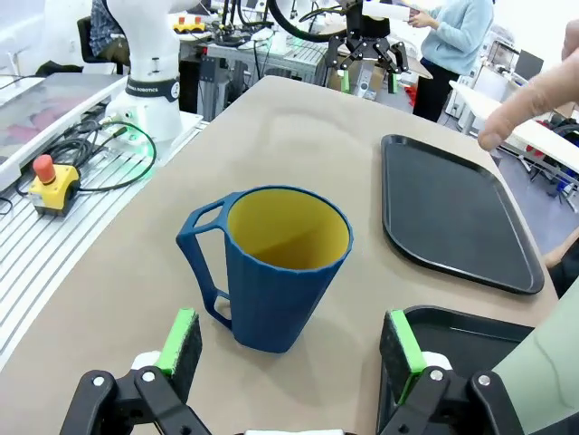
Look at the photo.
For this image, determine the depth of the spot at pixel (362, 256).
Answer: Roughly 35.7 cm.
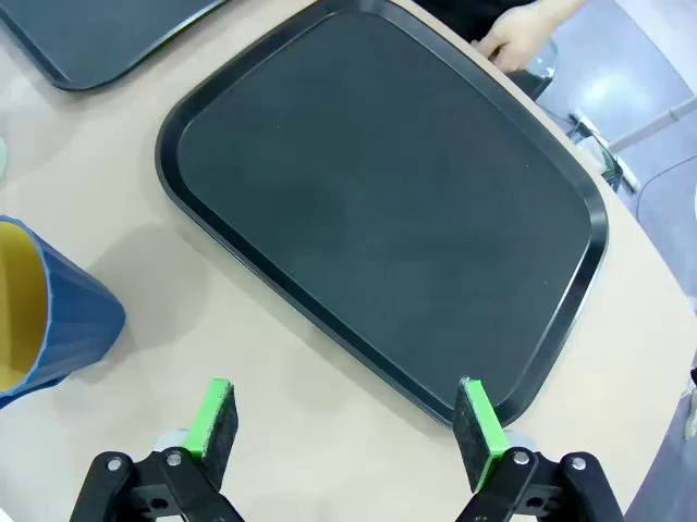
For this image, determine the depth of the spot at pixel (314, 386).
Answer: Roughly 25.6 cm.
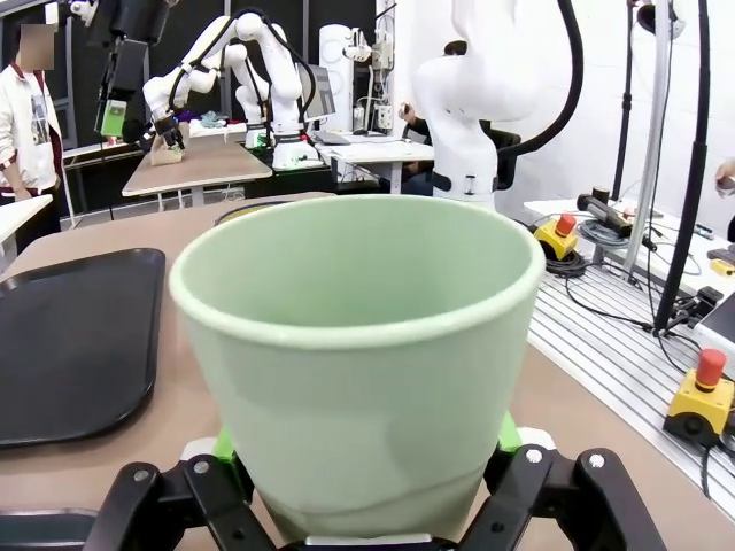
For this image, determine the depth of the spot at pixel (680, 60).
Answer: Roughly 157.0 cm.
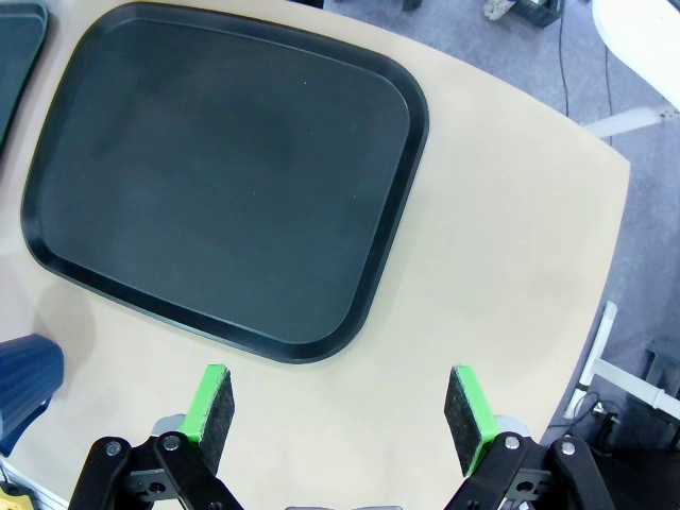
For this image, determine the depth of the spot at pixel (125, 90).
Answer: Roughly 28.7 cm.
